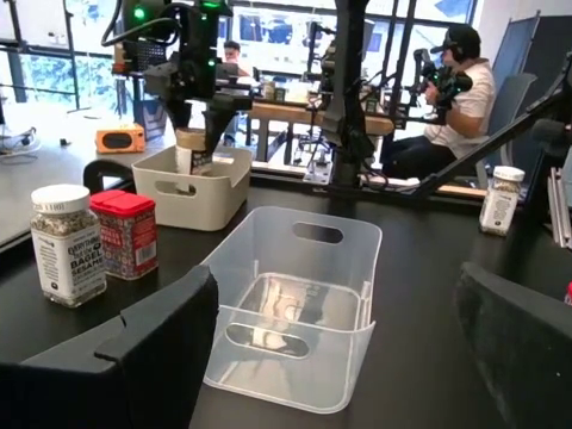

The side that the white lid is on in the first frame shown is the left.
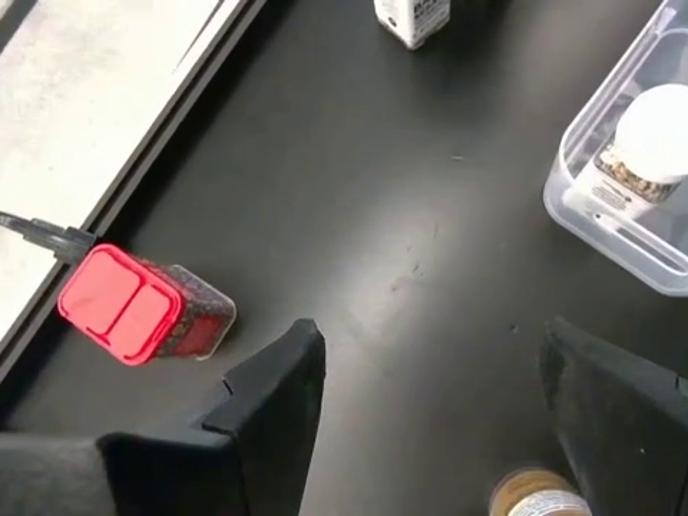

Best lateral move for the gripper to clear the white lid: left.
